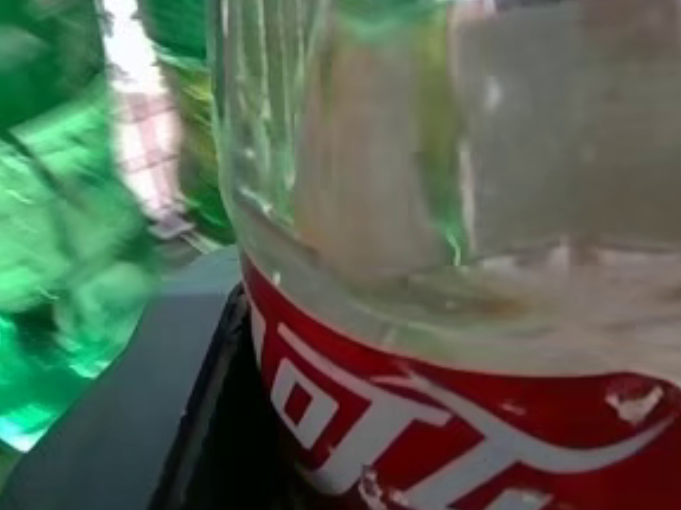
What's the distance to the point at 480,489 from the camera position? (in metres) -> 0.062 m
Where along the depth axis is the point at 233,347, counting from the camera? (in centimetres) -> 7.5 cm
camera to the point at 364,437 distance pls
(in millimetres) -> 65 mm
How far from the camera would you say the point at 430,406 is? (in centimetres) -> 6.1 cm
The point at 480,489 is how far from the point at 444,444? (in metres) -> 0.004 m
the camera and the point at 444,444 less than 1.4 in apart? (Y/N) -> N
